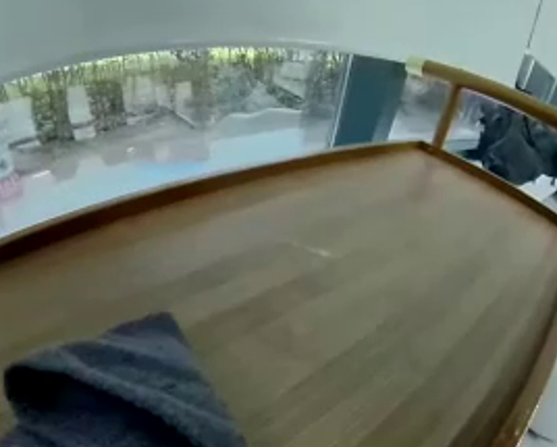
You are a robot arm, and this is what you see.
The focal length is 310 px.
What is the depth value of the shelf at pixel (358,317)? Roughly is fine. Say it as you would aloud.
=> one hundred ninety-three millimetres
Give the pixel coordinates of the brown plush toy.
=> not visible
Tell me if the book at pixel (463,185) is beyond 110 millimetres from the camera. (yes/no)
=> not in view
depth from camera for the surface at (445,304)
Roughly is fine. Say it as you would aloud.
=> two hundred nineteen millimetres
